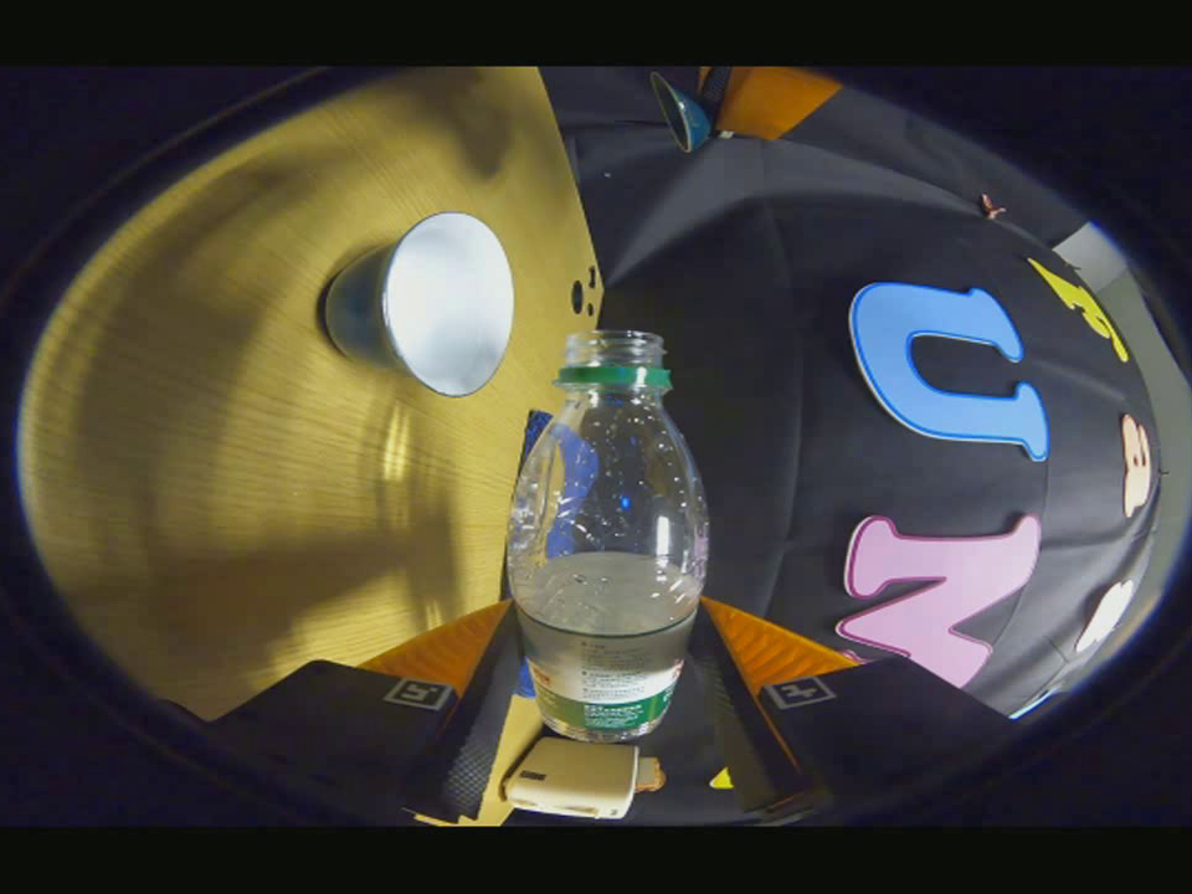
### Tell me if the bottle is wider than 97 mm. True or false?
false

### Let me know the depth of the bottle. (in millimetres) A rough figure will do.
107

